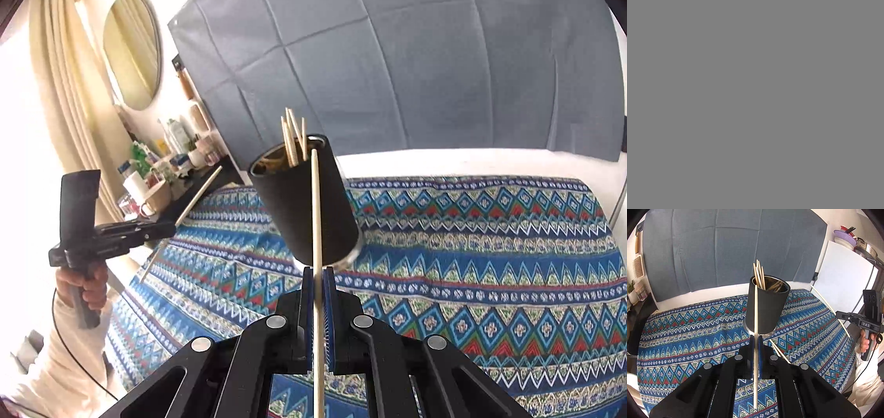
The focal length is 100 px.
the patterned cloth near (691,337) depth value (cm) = 26.4
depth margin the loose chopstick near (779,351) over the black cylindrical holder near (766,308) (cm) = 3.9
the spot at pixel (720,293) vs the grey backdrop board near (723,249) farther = spot at pixel (720,293)
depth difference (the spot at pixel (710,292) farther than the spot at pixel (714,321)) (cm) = 15.5
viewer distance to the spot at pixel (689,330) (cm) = 28.0
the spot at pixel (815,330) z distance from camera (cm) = 36.9
